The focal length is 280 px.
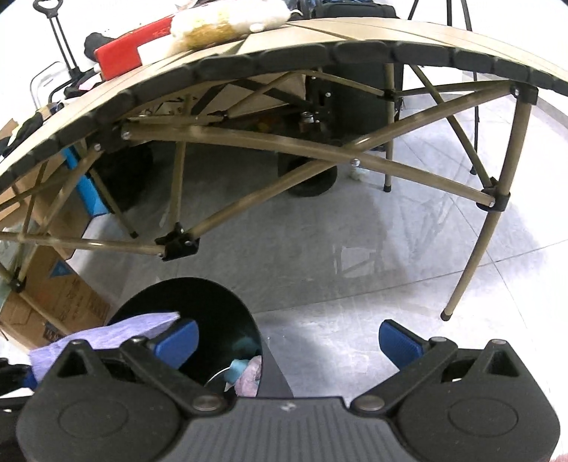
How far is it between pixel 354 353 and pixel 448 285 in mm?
269

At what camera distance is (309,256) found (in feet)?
2.190

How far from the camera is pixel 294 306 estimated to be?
578 mm

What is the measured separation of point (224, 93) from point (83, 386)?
733 millimetres

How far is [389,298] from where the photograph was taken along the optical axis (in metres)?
0.550

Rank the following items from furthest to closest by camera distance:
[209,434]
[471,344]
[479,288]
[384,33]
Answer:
1. [479,288]
2. [471,344]
3. [384,33]
4. [209,434]

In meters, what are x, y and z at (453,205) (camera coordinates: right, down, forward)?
(0.498, -0.086, 0.708)

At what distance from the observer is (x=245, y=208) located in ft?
0.930

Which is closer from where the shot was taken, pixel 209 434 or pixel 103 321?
pixel 209 434

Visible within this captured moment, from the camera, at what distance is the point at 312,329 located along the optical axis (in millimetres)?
533

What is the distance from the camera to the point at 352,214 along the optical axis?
0.744 metres

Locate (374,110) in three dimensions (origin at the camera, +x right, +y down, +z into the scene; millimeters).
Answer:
(294, -404, 828)

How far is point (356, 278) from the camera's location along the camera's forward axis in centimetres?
60.0

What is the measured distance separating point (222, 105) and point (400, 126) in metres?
0.578

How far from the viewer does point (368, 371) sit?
1.473ft

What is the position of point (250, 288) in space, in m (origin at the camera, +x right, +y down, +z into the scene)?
(-0.078, 0.132, 0.631)

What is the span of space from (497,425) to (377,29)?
220 millimetres

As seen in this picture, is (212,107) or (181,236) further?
(212,107)

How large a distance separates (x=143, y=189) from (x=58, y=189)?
1.252 ft

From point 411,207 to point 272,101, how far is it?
478 mm

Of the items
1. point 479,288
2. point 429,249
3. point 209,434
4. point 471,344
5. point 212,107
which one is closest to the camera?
point 209,434

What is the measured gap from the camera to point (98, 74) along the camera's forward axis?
649 mm

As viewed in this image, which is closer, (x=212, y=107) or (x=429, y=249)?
(x=429, y=249)
